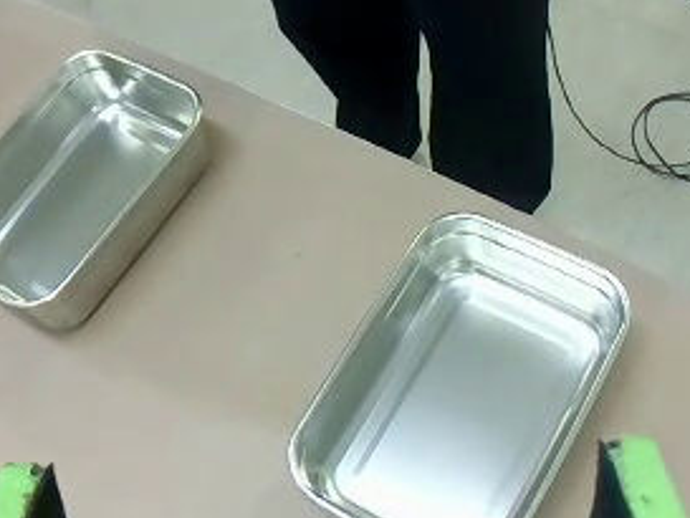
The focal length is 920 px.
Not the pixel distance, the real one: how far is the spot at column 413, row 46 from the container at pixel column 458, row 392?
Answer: roughly 93.8 cm
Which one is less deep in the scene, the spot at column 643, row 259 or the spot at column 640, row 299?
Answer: the spot at column 640, row 299
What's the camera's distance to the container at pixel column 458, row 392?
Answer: roughly 52.2 cm
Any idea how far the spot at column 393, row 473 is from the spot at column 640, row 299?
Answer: roughly 18.2 cm
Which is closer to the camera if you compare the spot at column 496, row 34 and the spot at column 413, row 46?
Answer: the spot at column 496, row 34
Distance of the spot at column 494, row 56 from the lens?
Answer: roughly 109.5 cm
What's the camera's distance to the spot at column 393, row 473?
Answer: roughly 50.4 cm
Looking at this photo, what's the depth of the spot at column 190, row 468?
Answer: roughly 51.6 cm
